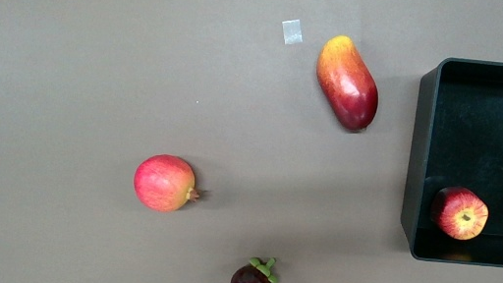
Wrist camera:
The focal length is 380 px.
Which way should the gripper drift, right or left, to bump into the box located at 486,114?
right
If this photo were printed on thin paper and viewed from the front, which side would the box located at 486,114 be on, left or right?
right
